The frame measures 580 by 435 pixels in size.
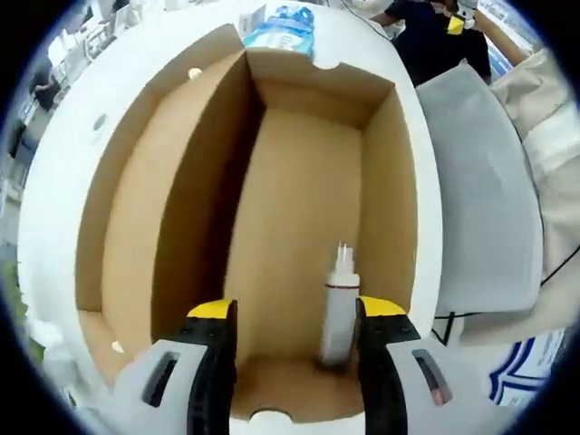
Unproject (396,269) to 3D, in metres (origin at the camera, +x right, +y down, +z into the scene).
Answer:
(0.070, 0.038, 0.118)

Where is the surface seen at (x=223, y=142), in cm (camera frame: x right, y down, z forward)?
(-6.3, -6.2, 14.6)

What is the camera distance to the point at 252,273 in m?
0.17

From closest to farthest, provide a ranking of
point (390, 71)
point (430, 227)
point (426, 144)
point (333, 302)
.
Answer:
1. point (333, 302)
2. point (430, 227)
3. point (426, 144)
4. point (390, 71)

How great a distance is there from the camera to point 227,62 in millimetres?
121

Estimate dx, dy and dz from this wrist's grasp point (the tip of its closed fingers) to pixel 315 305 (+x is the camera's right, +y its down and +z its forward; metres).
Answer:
(0.021, 0.036, 0.046)

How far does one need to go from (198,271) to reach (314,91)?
0.679 ft

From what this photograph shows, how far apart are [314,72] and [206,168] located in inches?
5.36

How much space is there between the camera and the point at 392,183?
0.462 feet

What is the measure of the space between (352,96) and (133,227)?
0.777ft

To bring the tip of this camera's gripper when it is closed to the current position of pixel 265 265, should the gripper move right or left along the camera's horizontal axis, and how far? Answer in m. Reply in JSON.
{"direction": "left", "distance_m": 0.026}

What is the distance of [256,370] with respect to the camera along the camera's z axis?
131mm

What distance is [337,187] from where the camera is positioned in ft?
0.66

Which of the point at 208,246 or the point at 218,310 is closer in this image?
the point at 218,310

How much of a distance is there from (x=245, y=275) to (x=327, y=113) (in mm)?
203

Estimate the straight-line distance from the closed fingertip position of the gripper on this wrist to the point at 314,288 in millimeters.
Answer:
57

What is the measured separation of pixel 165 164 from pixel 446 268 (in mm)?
393

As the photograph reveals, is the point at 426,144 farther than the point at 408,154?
Yes

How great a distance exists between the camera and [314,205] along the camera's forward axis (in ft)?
0.63

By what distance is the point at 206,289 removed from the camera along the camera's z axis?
5.74 inches

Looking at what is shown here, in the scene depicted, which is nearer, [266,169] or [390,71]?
[266,169]

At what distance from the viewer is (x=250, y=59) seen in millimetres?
134

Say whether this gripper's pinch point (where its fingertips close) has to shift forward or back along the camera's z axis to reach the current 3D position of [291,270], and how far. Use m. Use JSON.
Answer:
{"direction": "forward", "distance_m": 0.051}

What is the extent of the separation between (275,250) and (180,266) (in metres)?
0.09

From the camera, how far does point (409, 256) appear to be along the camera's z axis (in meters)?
0.11

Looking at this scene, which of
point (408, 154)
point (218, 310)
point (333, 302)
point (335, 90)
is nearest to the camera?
point (218, 310)

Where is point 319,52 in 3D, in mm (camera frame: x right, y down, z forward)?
(43, -312, 264)
